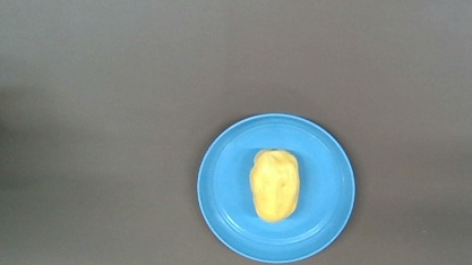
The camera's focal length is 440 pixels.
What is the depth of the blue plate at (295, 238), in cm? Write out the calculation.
True size ≈ 19.9 cm
Edge pixels: (197, 187), (354, 187)
Size in pixels = 354 - 197 = 157 px
Depth = focal length · true size / size in pixels = 440 · 19.9 / 157 = 55.8 cm
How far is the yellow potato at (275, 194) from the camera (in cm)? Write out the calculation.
True size ≈ 8.6 cm
Edge pixels: (275, 150), (275, 221)
Size in pixels = 221 - 150 = 71 px
Depth = focal length · true size / size in pixels = 440 · 8.6 / 71 = 53.3 cm
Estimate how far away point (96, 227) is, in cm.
59.0
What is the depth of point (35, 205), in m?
0.58
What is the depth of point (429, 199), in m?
0.57
